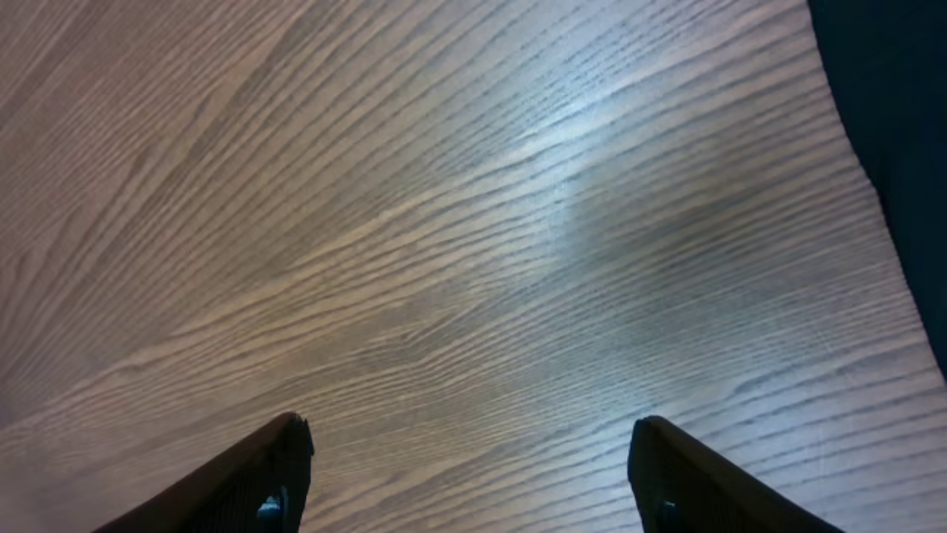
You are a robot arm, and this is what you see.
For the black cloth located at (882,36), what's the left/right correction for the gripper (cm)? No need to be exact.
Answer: 17 centimetres to the right
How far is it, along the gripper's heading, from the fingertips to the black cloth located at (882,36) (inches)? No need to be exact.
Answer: Roughly 6 inches
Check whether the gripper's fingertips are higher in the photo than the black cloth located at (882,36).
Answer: No
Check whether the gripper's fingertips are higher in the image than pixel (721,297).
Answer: No
